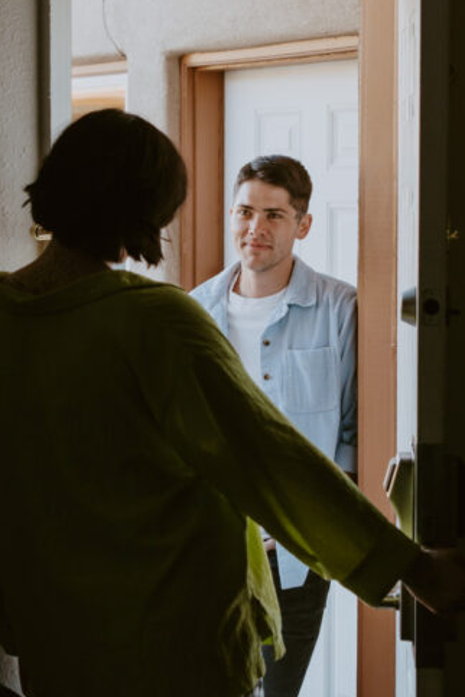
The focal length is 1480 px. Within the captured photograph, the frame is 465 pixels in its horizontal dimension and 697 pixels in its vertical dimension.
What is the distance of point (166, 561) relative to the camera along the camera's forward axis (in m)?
2.00

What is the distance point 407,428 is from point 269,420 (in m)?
0.53

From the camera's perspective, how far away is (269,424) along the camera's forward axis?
6.37 ft

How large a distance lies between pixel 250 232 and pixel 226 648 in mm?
1408

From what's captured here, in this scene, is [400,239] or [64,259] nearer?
[64,259]

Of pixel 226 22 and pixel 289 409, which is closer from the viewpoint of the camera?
pixel 289 409

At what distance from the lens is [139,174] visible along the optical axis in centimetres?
202

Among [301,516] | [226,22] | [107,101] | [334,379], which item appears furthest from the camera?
[107,101]

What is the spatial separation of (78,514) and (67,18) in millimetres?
818

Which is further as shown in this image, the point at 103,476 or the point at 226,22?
the point at 226,22

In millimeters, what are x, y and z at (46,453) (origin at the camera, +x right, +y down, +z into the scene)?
(-252, 142, 1996)

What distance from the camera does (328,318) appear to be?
319cm

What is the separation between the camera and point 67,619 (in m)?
2.02

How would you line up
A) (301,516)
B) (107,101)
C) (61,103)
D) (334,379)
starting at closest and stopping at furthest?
(301,516) → (61,103) → (334,379) → (107,101)

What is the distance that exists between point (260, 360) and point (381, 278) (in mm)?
364

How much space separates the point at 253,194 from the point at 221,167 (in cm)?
93

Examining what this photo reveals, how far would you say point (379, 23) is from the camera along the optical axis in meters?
2.99

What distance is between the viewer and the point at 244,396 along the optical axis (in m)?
1.94

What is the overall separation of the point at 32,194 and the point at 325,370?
3.93 ft

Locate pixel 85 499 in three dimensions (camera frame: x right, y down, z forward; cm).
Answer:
(-20, 20, 198)

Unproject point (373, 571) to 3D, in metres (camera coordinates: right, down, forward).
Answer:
(0.19, 0.30, 1.99)

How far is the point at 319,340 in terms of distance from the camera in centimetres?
318

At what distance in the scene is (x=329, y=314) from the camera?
3.19 meters
